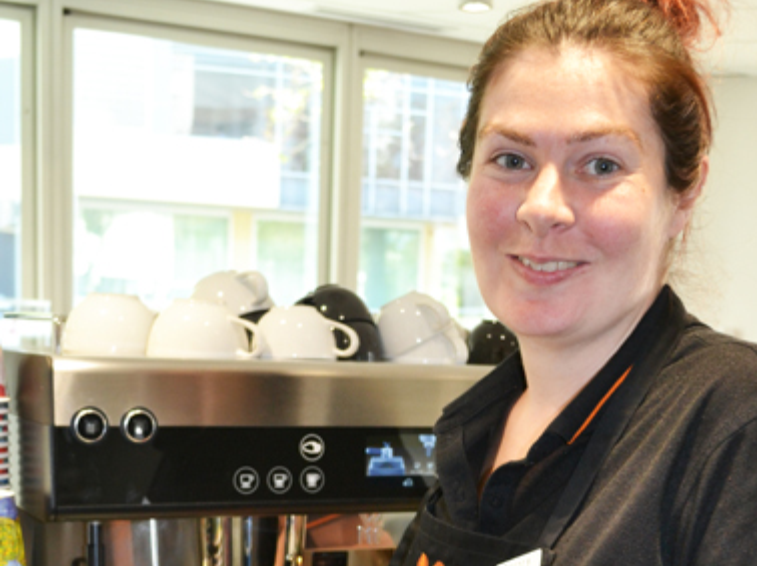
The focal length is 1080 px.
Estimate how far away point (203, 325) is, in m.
1.13
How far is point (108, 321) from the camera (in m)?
1.13
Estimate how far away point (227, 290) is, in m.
1.37
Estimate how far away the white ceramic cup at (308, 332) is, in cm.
121.2
